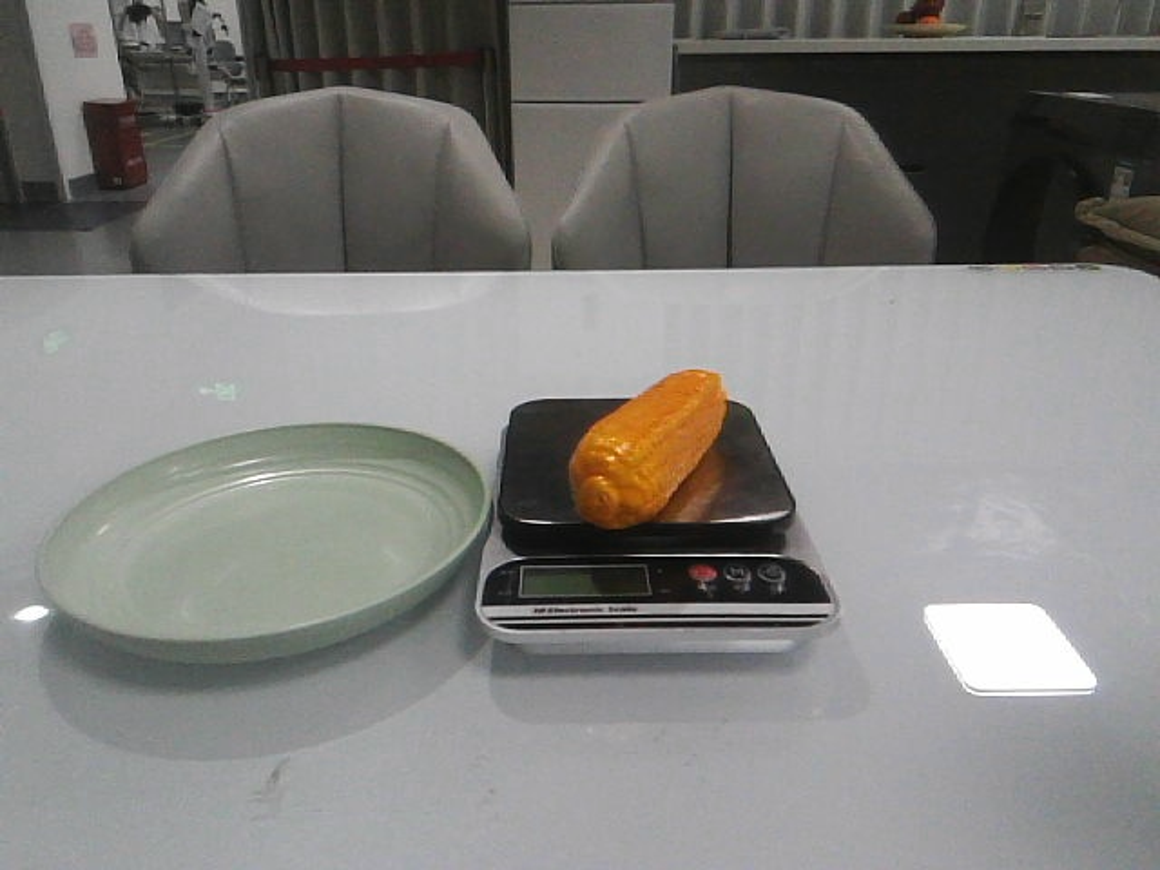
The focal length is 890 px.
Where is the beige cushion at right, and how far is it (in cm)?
(1121, 231), 161.5 cm
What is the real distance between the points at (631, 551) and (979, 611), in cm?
15.7
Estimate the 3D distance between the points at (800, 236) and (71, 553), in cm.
99.1
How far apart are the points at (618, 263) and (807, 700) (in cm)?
88.8
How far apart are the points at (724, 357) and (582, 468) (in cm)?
36.3
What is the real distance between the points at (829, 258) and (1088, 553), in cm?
79.2
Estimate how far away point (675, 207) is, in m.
1.202
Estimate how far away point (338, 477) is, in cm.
50.0
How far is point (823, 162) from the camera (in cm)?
118.5
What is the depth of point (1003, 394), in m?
0.638
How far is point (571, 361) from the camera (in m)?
0.713
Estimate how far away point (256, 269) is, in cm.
117.3
